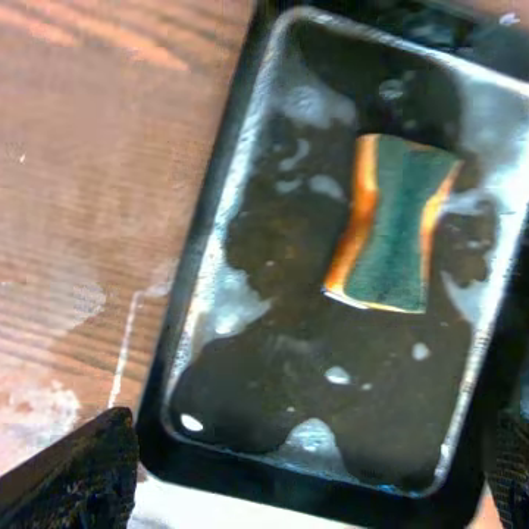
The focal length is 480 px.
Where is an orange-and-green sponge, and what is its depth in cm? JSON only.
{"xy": [396, 221], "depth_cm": 24.8}
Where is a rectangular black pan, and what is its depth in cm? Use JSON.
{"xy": [213, 221], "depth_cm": 26.3}
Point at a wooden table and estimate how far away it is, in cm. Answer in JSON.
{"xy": [31, 310], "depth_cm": 26.1}
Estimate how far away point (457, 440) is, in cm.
28.3
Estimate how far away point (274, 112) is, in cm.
26.5
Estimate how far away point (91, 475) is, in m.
0.078
